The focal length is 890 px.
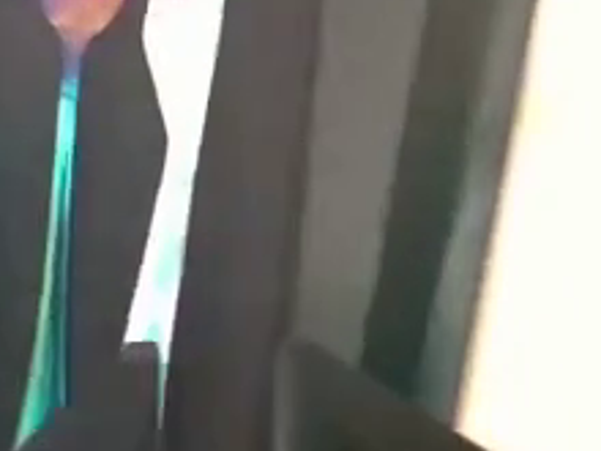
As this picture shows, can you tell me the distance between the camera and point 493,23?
0.215 m

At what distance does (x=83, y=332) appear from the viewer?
0.206m

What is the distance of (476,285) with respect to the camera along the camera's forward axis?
0.213 meters

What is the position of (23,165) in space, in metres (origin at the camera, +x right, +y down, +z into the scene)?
(-0.068, -0.015, 0.208)

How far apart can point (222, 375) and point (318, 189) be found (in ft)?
0.164

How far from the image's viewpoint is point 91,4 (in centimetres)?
21.2

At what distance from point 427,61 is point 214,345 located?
84 mm

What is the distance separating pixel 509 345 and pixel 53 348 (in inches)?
4.23

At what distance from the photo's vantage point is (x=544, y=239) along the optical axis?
0.221 metres

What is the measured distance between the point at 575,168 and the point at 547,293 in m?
0.030

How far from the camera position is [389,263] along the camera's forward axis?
0.707 ft

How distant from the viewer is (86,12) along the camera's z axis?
0.212 meters

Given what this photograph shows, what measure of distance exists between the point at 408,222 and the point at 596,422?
0.064m

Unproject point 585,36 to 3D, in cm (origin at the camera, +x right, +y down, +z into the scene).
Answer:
(6.5, -4.5, 22.6)

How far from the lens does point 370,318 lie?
21.4cm

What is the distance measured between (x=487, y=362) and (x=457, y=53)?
0.238 ft

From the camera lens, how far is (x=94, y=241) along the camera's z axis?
0.209 metres

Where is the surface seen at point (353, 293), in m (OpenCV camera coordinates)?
(0.011, 0.016, 0.215)
